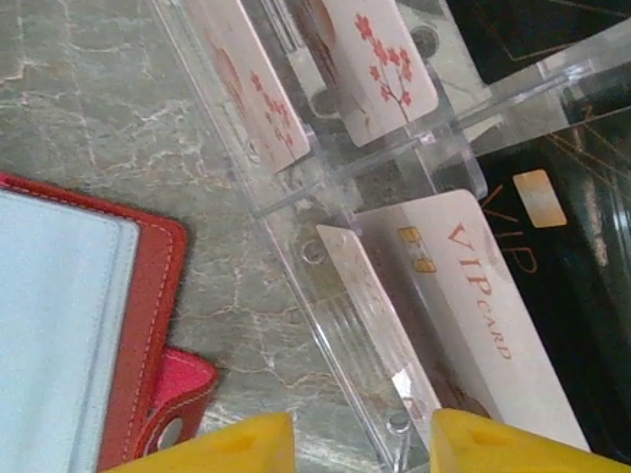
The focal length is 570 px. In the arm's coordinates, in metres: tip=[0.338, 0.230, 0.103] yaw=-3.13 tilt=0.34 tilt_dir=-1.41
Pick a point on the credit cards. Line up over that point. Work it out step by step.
Credit cards: pixel (353, 19)
Spot straight below the gripper: (372, 305)
Offset right in the image ≈ -0.003 m
Offset up in the image ≈ 0.072 m
Image right, in the arm's axes = (cos(yaw), sin(yaw)) = (cos(-3.13), sin(-3.13)) = (-1.000, -0.012)
Image up, in the arm's axes = (-sin(yaw), cos(yaw)) = (0.012, -1.000)
Move = offset right · image right + offset up · image up = -0.003 · (-1.000, -0.012) + 0.072 · (0.012, -1.000) = (0.004, -0.072) m
Target = tip + move = (0.338, 0.230) + (0.004, -0.072) = (0.342, 0.158) m
Distance to move = √(0.004² + (-0.072)²) = 0.072 m
Already lined up (within 0.02 m)? 0.072 ≥ 0.02, so no
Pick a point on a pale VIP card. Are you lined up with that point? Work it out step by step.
Pale VIP card: pixel (482, 316)
Spot straight below the gripper: (372, 305)
Offset right in the image ≈ 0.023 m
Offset up in the image ≈ 0.014 m
Image right, in the arm's axes = (cos(yaw), sin(yaw)) = (cos(-3.13), sin(-3.13)) = (-1.000, -0.012)
Image up, in the arm's axes = (-sin(yaw), cos(yaw)) = (0.012, -1.000)
Move = offset right · image right + offset up · image up = 0.023 · (-1.000, -0.012) + 0.014 · (0.012, -1.000) = (-0.023, -0.014) m
Target = tip + move = (0.338, 0.230) + (-0.023, -0.014) = (0.315, 0.216) m
Distance to move = √((-0.023)² + (-0.014)²) = 0.027 m
Lined up (within 0.02 m)? 0.027 ≥ 0.02, so no
